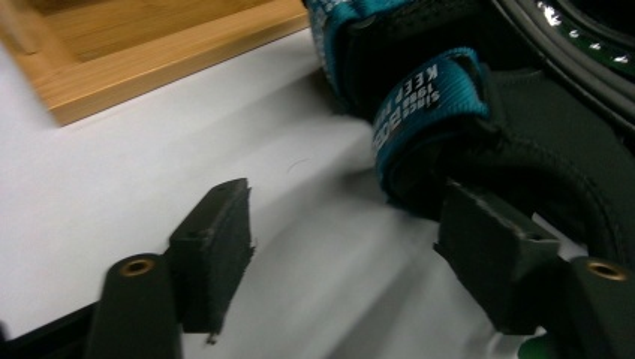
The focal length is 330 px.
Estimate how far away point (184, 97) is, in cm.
15.0
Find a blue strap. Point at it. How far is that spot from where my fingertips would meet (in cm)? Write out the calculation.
Where the fingertips would meet: at (345, 201), depth ~ 11.4 cm
Blue strap: at (433, 96), depth ~ 8.9 cm
Forward = object depth - fingertip depth = 8.9 - 11.4 = -2.5 cm
Right of the fingertips ~ 2.2 cm
Down from the fingertips ~ -3.0 cm
Straight-line distance = sqrt(forward**2 + right**2 + down**2) = sqrt((-2.5)**2 + 2.2**2 + (-3.0)**2) = 4.5 cm
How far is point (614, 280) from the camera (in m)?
0.058
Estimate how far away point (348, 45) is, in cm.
11.5
